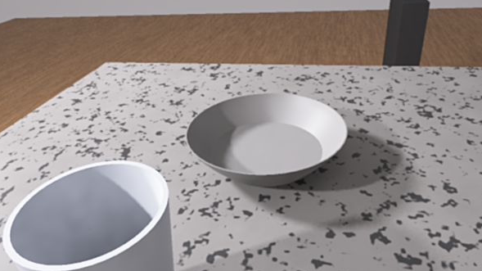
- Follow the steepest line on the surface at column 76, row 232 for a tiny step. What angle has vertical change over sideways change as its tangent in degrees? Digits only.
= 84
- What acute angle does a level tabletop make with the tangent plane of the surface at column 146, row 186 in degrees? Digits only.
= 85
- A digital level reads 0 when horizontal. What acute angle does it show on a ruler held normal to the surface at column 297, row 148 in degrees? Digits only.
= 90
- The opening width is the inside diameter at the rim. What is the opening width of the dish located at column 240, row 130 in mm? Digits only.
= 138
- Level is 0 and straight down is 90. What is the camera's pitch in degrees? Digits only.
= 31
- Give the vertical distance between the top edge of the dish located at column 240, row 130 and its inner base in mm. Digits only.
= 24
